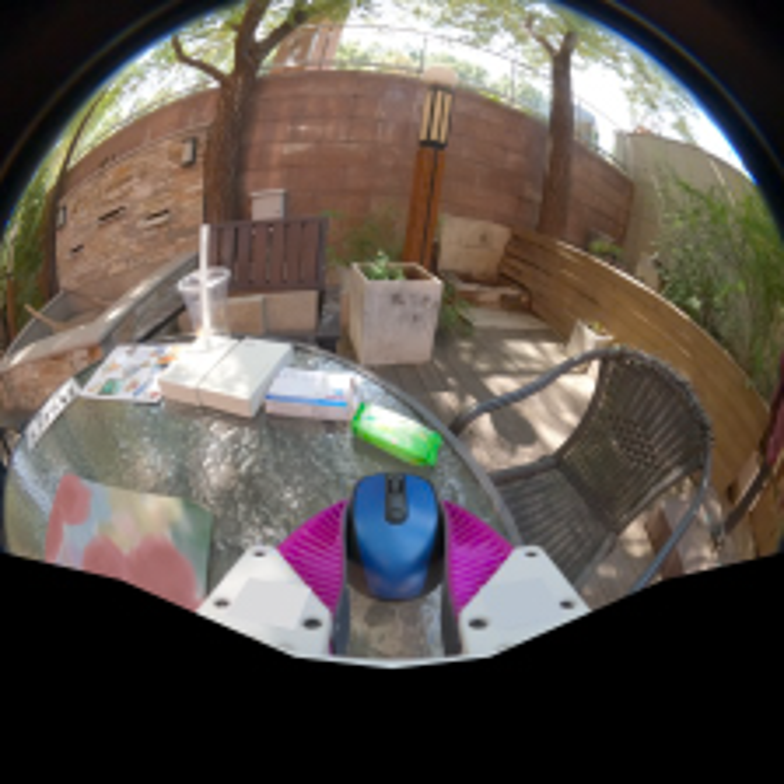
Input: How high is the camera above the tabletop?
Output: The camera is at 23.5 cm.
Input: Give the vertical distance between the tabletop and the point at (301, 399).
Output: It's 1.7 cm up.
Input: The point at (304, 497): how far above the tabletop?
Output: Its height is 0.0 cm.
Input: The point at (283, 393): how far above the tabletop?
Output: It's 1.8 cm up.
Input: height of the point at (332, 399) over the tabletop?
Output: Its height is 1.8 cm.
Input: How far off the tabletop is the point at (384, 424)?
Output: It's 1.8 cm up.
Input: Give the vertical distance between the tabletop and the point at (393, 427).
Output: Its height is 1.8 cm.
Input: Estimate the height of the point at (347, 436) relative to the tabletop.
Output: It's 0.0 cm up.
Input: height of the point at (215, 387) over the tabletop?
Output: It's 2.6 cm up.
